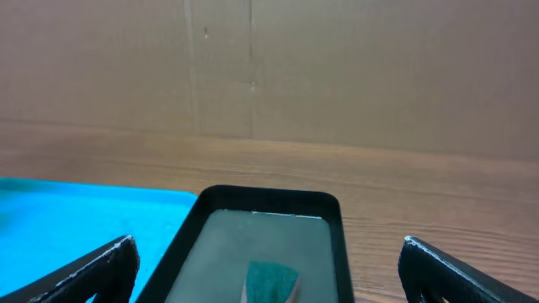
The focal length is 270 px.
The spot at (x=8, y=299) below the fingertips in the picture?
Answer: Yes.
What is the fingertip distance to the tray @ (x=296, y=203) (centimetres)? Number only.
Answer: 29.6
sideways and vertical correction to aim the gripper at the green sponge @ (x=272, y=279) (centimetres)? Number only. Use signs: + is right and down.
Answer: [+0.5, +16.6]
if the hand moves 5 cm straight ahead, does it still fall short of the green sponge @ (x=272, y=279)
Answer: Yes.
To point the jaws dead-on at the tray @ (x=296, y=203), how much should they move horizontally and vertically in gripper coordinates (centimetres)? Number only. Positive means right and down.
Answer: [+4.0, +15.7]
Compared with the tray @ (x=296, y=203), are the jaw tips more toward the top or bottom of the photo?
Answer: Bottom.
